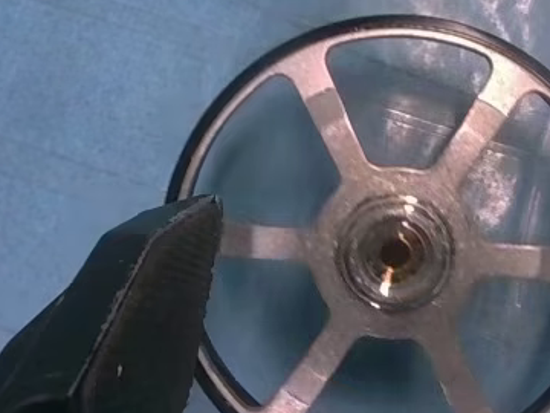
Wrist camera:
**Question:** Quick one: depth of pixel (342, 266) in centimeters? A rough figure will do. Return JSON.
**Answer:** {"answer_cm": 10}

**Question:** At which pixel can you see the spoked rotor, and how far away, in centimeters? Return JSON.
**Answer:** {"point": [396, 254], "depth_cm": 10}

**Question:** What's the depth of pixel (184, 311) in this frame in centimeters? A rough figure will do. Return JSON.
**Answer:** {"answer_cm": 9}

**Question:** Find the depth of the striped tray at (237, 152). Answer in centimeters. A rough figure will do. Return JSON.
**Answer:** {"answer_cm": null}

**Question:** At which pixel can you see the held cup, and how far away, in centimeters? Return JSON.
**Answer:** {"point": null, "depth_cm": null}

